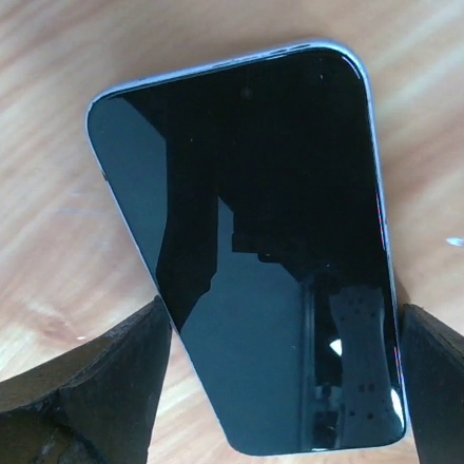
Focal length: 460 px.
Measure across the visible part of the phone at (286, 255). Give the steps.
Physical size ≈ 7.1 cm
Edges: (154, 282), (387, 236)
Size in the image = sqrt((387 - 154)^2 + (282 - 236)^2) = 237 px
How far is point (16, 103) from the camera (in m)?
0.124
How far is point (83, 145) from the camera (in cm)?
12.8
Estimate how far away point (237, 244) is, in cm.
13.0
